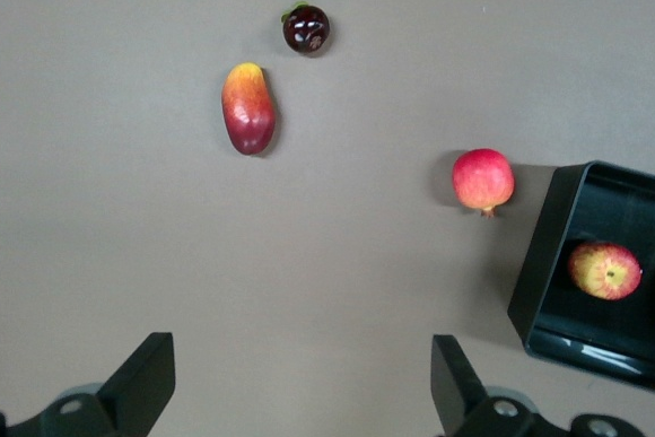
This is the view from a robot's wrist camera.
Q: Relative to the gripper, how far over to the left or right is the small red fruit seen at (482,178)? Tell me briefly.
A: It comes to 0.195 m to the right.
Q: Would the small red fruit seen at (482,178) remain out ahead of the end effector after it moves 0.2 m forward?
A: Yep
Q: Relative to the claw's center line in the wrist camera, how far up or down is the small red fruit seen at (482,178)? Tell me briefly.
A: You need 0.046 m up.
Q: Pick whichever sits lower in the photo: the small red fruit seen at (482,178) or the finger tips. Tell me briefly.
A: In the photo, the finger tips appear lower than the small red fruit seen at (482,178).
